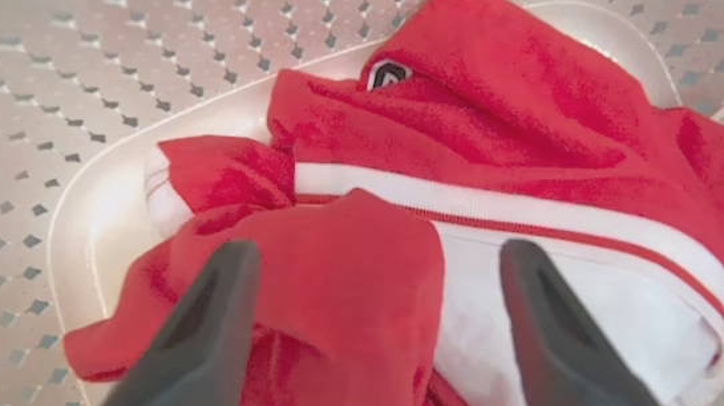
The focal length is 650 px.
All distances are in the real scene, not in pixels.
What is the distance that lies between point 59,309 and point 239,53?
104 mm

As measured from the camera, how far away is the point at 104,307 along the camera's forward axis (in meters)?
0.241

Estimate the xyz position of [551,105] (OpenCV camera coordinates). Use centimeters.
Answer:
(6.0, -3.1, 20.2)

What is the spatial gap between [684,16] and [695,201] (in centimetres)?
6.7

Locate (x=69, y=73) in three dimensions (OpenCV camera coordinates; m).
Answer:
(-0.070, -0.031, 0.162)

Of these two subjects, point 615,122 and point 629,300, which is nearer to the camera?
point 629,300

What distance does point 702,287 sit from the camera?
183mm

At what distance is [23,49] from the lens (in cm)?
14.5

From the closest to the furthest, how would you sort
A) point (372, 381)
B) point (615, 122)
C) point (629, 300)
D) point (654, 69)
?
point (372, 381)
point (629, 300)
point (615, 122)
point (654, 69)

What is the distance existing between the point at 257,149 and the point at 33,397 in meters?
0.101

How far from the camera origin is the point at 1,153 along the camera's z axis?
167 millimetres

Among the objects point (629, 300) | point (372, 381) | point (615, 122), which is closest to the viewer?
point (372, 381)

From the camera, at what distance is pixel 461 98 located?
21.3 centimetres

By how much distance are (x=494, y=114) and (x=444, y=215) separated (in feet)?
0.126

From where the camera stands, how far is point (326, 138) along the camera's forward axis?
0.715 ft

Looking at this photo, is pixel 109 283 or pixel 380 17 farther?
pixel 109 283

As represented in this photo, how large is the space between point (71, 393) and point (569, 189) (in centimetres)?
17.1

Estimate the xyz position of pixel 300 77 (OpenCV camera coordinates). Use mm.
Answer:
(-20, -43, 222)

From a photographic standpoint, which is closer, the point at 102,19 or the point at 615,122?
the point at 102,19

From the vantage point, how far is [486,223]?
190mm

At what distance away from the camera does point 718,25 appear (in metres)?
0.211

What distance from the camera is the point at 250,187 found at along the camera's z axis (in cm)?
21.6

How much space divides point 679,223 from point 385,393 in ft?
0.357
